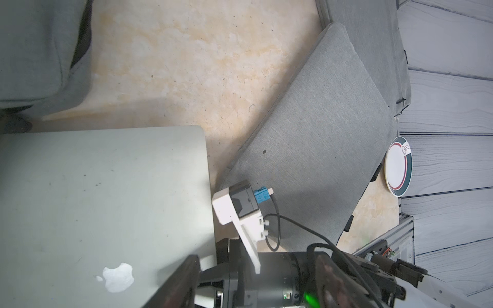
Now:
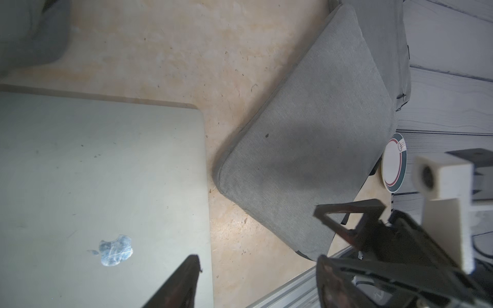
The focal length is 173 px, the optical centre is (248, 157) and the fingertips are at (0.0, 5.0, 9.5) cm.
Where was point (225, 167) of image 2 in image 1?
[226, 183]
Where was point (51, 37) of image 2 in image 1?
[76, 87]
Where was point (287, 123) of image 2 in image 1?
[284, 139]
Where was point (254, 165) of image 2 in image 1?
[253, 180]
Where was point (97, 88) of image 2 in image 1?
[113, 123]
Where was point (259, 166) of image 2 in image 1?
[258, 180]
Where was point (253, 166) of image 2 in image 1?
[252, 181]
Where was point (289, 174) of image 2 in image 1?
[288, 186]
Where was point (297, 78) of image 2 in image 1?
[291, 96]
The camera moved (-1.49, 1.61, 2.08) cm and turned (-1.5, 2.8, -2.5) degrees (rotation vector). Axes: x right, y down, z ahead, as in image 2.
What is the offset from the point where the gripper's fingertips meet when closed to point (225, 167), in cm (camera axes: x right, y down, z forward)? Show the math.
In image 1: (226, 183)
Lens distortion: small
Without the rotation = (226, 183) rotated by (1.5, -2.8, 2.5) degrees = (216, 177)
Parallax in y = 177 − 167 = 10 px
Pixels from centre = 177 − 157 = 20 px
Depth = (focal length × move down − pixels from centre × move ahead) / parallax = (173 × 1.61 − 20 × 2.08) / 10 = (278.53 − 41.6) / 10 = 236.93 / 10 = 23.7 cm
Right of the camera ≈ -3.3 cm
Down from the camera ≈ 1.2 cm
Offset = (right, down, depth) − fingertips = (-3.3, 1.2, 23.7) − (0.0, 5.0, 9.5) = (-3.3, -3.8, 14.2) cm
Is that point where the fingertips would close? no
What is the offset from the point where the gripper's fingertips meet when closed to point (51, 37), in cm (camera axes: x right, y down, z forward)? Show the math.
In image 1: (76, 87)
Lens distortion: small
Without the rotation = (76, 87) rotated by (1.5, -2.8, 2.5) degrees = (60, 70)
Parallax in y = 70 − 37 = 33 px
Pixels from centre = 70 − 157 = -87 px
Depth = (focal length × move down − pixels from centre × move ahead) / parallax = (173 × 1.61 − (-87) × 2.08) / 33 = (278.53 − (-180.96)) / 33 = 459.49 / 33 = 13.9 cm
Right of the camera ≈ -15.9 cm
Down from the camera ≈ -9.1 cm
Offset = (right, down, depth) − fingertips = (-15.9, -9.1, 13.9) − (0.0, 5.0, 9.5) = (-15.9, -14.1, 4.4) cm
Is that point where the fingertips would close? no
